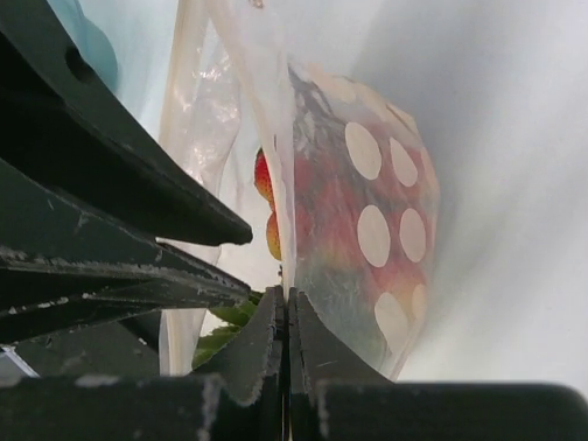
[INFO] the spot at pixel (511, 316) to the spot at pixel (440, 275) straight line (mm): 57
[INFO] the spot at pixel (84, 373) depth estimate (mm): 480
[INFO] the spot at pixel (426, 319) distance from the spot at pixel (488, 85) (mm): 178
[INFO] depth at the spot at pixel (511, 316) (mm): 327
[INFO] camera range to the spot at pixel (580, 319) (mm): 310
